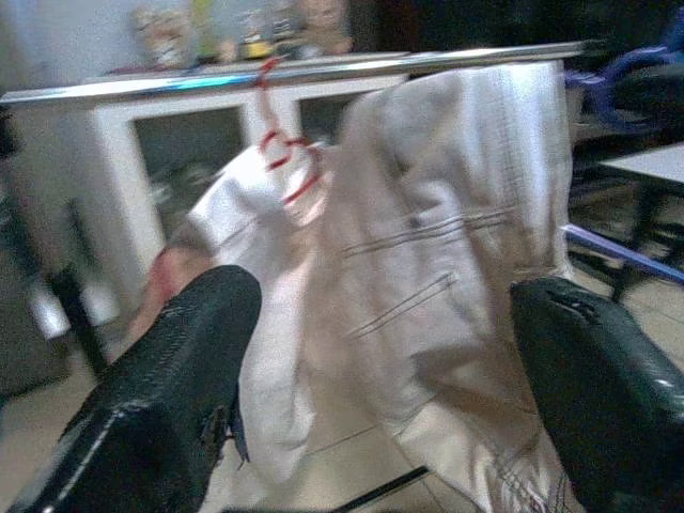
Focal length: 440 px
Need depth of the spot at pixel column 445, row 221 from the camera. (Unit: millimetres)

293

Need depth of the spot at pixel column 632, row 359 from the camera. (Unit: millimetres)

65

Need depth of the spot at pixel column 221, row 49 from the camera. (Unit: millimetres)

1086

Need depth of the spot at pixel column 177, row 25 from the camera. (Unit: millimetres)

1062

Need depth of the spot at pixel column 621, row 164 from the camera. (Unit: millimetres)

942

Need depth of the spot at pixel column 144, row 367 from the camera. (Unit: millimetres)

63

